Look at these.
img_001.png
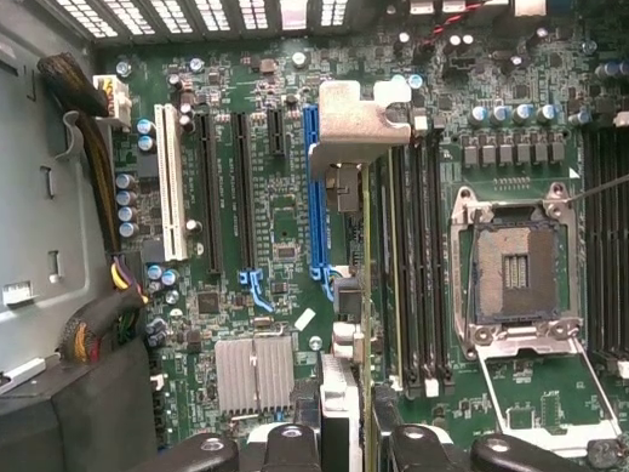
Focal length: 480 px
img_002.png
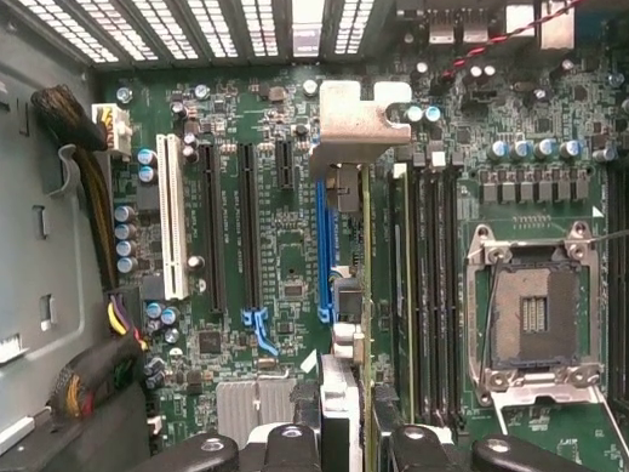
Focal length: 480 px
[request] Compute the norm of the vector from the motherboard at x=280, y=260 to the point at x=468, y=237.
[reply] 10.5 cm.
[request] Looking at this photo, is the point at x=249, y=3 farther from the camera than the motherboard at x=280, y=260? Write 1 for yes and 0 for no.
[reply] 0
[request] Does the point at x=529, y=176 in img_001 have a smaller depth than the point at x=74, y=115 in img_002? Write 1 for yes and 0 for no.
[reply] 0
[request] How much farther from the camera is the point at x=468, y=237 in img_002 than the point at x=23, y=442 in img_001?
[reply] 11.2 cm.
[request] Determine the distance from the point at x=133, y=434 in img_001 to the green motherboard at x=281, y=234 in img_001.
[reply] 13.0 cm.
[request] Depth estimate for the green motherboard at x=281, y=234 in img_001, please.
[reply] 27.9 cm.
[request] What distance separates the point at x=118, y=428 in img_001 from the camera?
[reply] 21.0 cm.
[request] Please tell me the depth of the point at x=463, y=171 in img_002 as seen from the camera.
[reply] 26.5 cm.
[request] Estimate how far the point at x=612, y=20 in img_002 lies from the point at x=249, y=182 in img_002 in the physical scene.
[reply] 21.5 cm.
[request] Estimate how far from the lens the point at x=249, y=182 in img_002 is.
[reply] 25.6 cm.
